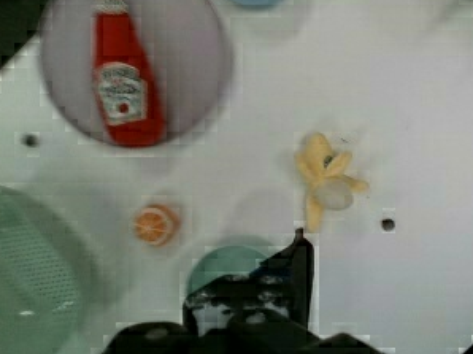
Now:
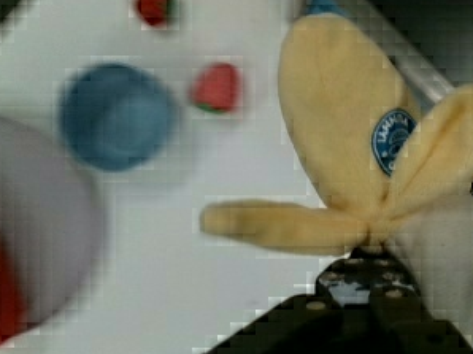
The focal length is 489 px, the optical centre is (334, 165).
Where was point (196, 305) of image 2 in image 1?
out of view
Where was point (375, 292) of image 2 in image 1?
on the gripper
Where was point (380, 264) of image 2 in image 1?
on the gripper
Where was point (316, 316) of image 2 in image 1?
on the gripper
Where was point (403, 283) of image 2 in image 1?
on the gripper
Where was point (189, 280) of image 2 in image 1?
out of view
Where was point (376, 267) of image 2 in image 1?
on the gripper
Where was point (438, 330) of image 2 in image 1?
on the gripper
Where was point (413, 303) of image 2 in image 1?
on the gripper
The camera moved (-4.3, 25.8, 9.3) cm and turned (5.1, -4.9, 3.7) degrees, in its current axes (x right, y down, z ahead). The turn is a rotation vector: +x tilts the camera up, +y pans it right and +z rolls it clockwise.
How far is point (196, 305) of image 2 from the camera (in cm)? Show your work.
Same point in image 1: out of view, so can't triangulate
Depth by eye ≈ 53.2 cm
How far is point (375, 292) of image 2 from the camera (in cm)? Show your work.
Same point in image 1: it moves with the camera, so can't triangulate
Depth by eye ≈ 11.5 cm
